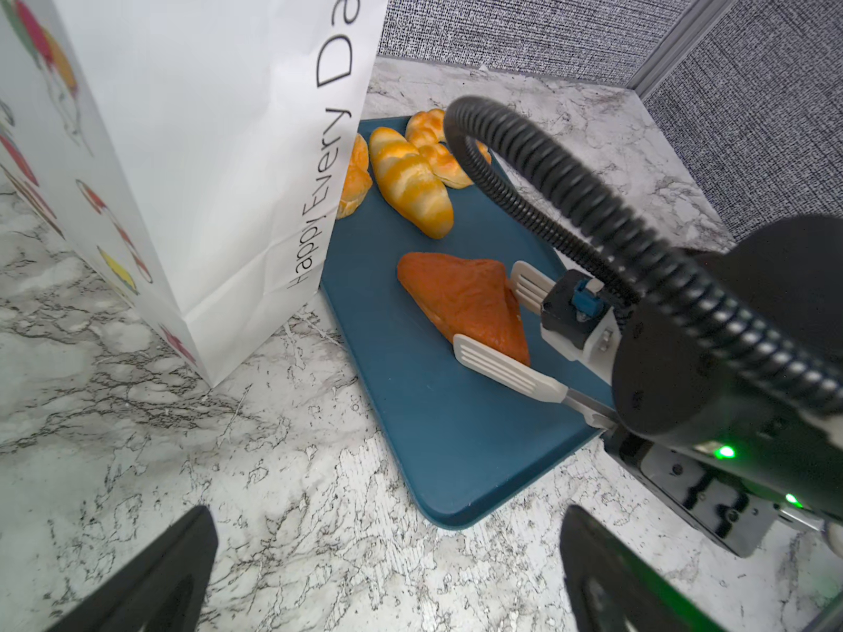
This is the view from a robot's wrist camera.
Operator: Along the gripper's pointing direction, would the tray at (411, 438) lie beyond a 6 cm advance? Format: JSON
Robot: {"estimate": true}
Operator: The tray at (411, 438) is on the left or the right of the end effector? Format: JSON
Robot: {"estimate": "right"}
